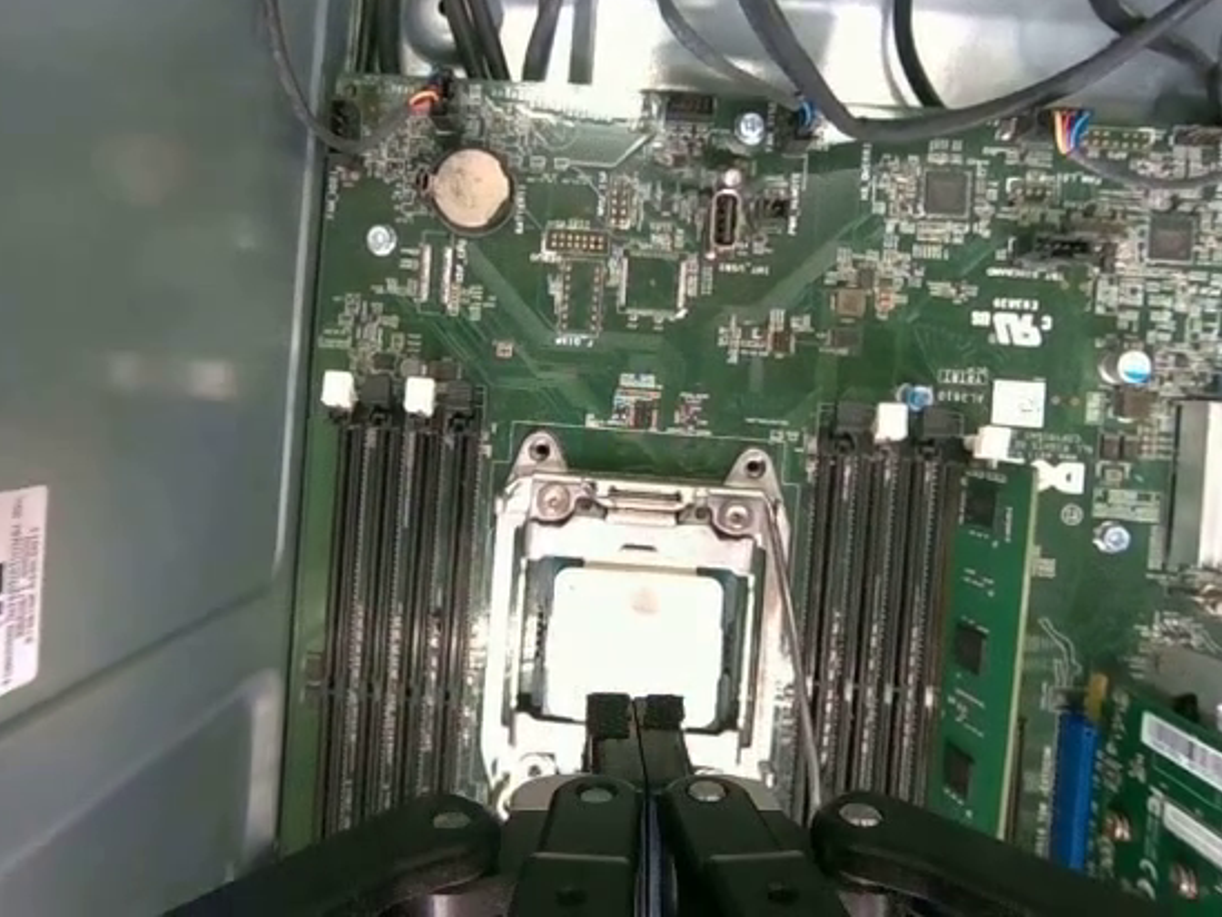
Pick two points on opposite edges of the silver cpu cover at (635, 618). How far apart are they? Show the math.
Physical size ≈ 7.5 cm
Endpoints: (490, 611), (781, 626)
Size in pixels = sqrt((781 - 490)^2 + (626 - 611)^2) = 291 px
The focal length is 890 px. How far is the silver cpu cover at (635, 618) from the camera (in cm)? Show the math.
Depth = focal length * physical size / size in pixels = 890 * 7.5 / 291 = 22.9 cm
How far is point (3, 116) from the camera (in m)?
0.117
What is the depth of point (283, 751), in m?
0.236
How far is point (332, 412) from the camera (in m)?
0.219
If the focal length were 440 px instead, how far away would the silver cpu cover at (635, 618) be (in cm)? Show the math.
Depth = focal length * physical size / size in pixels = 440 * 7.5 / 291 = 11.3 cm
